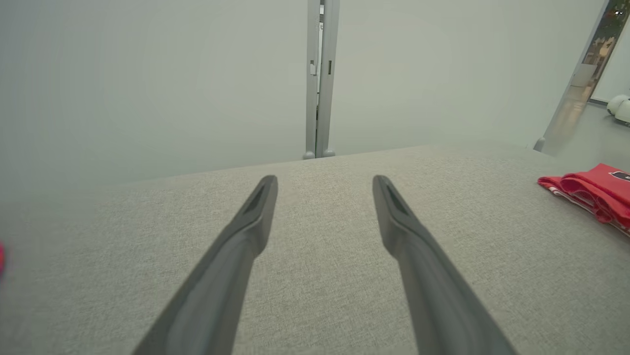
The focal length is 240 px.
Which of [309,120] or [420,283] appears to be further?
[309,120]

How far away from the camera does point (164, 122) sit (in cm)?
58.0

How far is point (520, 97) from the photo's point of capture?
871 millimetres

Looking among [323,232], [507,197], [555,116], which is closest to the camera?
[323,232]

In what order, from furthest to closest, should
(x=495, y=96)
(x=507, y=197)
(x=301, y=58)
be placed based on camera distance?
(x=495, y=96) → (x=301, y=58) → (x=507, y=197)

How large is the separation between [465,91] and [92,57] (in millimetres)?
1035

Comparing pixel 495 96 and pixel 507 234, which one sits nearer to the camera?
pixel 507 234

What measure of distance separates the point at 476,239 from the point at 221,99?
58.9 cm

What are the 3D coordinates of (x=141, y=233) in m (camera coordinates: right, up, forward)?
(-0.184, -0.068, 0.250)

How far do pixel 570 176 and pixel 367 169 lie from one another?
296mm

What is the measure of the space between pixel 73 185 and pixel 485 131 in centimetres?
133.8

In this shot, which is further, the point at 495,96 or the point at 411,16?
the point at 495,96

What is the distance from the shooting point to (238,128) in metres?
0.644

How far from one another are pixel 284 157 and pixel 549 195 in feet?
1.943

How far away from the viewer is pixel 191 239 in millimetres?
245

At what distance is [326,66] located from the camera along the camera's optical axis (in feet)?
2.092

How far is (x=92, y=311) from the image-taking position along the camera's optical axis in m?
0.177

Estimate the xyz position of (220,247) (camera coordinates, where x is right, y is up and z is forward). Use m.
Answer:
(-0.027, -0.023, 0.069)

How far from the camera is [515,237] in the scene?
0.865ft

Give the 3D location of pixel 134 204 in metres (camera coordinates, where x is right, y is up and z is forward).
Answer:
(-0.228, -0.044, 0.297)

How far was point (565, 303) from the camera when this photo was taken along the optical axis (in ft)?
0.650

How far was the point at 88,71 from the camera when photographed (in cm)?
48.3

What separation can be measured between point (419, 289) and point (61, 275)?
0.299m
